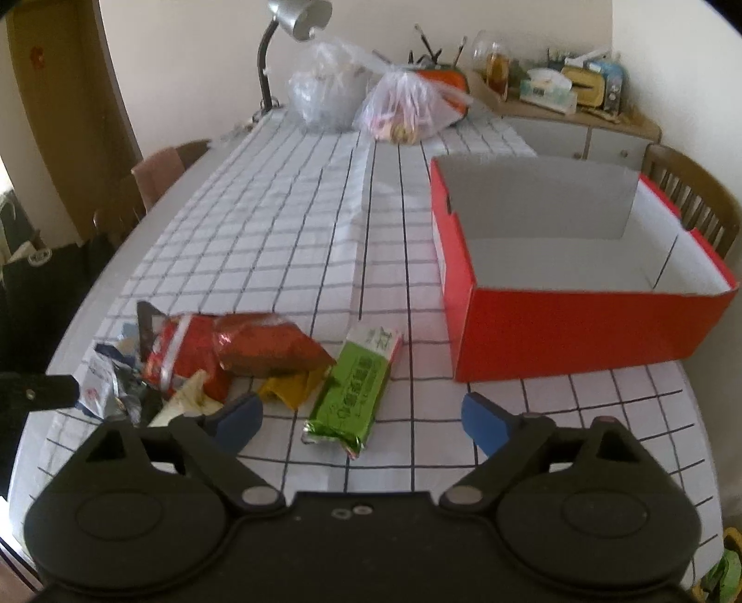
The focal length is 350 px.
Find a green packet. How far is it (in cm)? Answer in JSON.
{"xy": [343, 411], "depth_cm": 24.4}
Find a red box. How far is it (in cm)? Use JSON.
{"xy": [570, 266], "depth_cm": 34.9}
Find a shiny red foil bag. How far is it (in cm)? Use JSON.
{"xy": [261, 346], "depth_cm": 23.0}
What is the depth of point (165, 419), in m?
0.22
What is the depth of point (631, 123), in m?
0.73
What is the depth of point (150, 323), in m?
0.30
